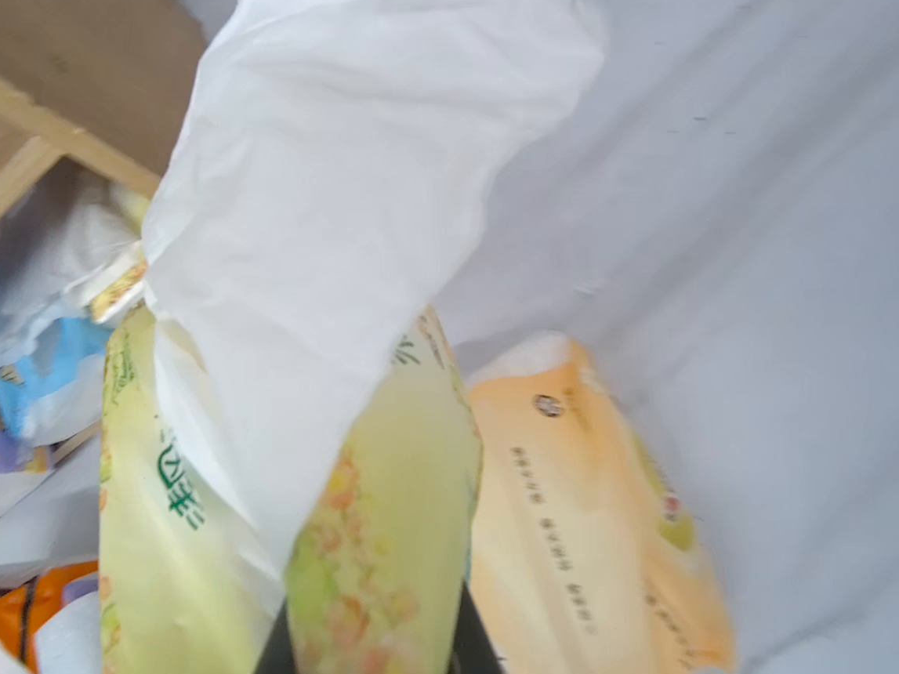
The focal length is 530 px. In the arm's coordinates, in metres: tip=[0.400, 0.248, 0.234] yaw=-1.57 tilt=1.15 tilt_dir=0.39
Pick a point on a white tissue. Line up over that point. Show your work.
White tissue: at (389, 67)
Spot straight below the gripper: (659, 620)
Gap right in the picture ≈ 0.027 m (measured parallel to the ground, though from here the point appears left of the landing spot)
Gap up in the picture ≈ 0.082 m
Picture right, in the arm's axes = (cos(yaw), sin(yaw)) = (cos(-1.57), sin(-1.57)) = (0.001, -1.000)
Picture up, in the arm's axes = (-sin(yaw), cos(yaw)) = (1.000, 0.001)
Move = gap right × picture right + gap up × picture up = 0.027 × (0.001, -1.000) + 0.082 × (1.000, 0.001) = (0.082, -0.027) m
Goal = tip + move = (0.400, 0.248) + (0.082, -0.027) = (0.482, 0.221) m
Distance to move = √(0.082² + (-0.027)²) = 0.086 m
Lined up before the move (within 0.02 m)? 0.086 ≥ 0.02, so no
